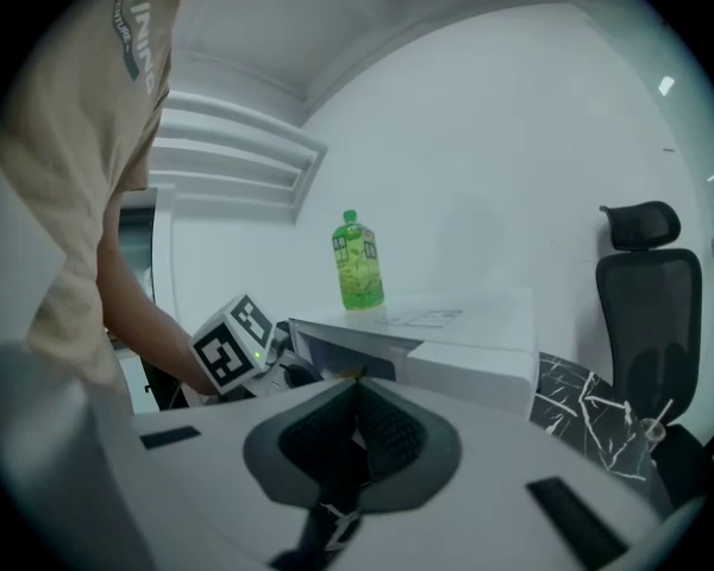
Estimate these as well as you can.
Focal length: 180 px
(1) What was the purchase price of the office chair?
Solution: The purchase price of the chair cannot be determined from the photo.
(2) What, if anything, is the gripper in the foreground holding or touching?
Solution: No object is clearly visible in the grip of the gripper, although it cannot be determined whether its tip is touching the white box-like object ahead.
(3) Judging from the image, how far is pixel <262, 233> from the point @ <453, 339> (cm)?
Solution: 144.9 centimetres
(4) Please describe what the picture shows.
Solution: The picture is a wide-angle view of a white-walled room in which a green bottle stands on a white box-like object, with a person in a beige shirt on the left beside a cube bearing black-and-white markers, and a black office chair next to a dark, white-veined surface on the right.
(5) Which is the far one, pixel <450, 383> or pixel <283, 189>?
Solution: Pixel <283, 189>
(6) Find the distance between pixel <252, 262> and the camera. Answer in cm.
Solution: 119.2 centimetres
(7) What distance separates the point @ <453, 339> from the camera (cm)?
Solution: 13.0 centimetres
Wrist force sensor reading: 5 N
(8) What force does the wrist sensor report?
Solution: The wrist force sensor reports 5 N.
